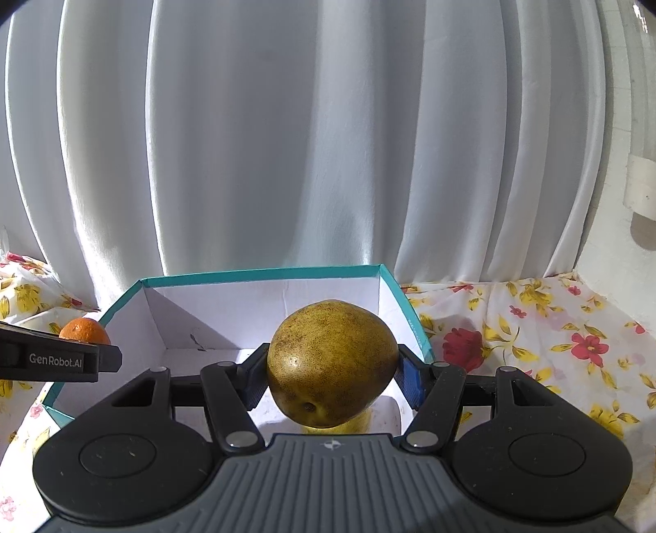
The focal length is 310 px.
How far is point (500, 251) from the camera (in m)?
0.440
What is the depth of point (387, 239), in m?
0.422
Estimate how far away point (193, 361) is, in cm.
33.6
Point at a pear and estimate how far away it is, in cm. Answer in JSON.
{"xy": [332, 363], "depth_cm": 10.1}
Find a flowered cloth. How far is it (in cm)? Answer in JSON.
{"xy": [533, 328], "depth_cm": 35.3}
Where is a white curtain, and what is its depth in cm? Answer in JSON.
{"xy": [328, 144], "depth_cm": 35.0}
